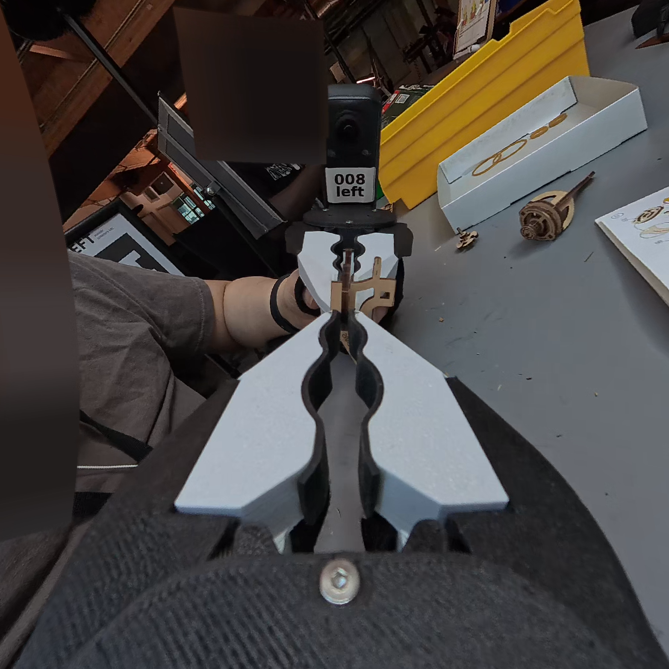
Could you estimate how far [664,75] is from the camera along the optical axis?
1.067 feet

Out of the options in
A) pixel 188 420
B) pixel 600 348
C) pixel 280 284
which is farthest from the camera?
pixel 280 284

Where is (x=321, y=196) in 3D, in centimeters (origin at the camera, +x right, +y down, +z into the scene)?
(-4.0, -41.0, 103.0)

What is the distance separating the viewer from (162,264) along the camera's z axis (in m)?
0.867

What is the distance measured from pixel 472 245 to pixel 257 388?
0.964 ft

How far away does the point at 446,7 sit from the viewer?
4649 mm

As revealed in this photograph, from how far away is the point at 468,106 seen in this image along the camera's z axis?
1.470 feet

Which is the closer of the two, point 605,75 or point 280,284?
point 280,284

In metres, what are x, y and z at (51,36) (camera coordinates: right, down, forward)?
(-1.184, -1.249, 1.507)

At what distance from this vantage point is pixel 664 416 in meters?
0.128

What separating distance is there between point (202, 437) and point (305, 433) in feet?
0.076

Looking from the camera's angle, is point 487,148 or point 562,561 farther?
point 487,148

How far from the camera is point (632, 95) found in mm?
266

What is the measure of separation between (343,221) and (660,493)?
0.223 metres

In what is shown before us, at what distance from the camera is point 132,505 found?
0.214 feet

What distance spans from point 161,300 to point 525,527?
0.437m

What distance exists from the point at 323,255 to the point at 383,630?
0.608 ft

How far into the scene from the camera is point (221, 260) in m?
1.359

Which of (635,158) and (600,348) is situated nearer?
(600,348)

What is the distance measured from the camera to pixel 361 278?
18.4 cm

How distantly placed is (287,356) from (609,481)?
12.8 centimetres

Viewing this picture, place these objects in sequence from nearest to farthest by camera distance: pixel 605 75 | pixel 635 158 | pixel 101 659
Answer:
1. pixel 101 659
2. pixel 635 158
3. pixel 605 75

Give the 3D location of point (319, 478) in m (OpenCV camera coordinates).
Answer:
(-0.003, 0.032, 0.075)
